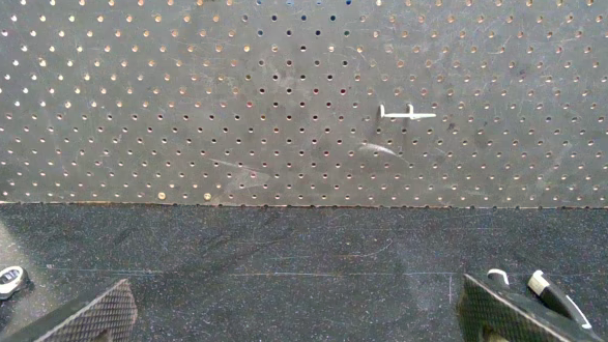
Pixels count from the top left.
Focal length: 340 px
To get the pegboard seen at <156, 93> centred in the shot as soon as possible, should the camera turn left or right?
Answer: left
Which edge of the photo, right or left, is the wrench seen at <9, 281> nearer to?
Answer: left
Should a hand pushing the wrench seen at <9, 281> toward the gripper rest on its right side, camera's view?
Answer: no
